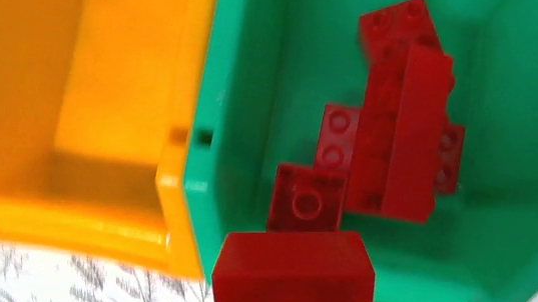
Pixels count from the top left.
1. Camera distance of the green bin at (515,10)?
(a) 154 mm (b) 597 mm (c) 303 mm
(a)
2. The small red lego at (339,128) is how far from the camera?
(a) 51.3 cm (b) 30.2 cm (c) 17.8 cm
(c)
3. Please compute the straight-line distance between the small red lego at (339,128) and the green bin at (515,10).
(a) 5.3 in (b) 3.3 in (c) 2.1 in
(b)
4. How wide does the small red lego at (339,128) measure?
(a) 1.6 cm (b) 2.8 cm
(a)
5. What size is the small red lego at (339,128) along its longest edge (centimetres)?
2.9 cm
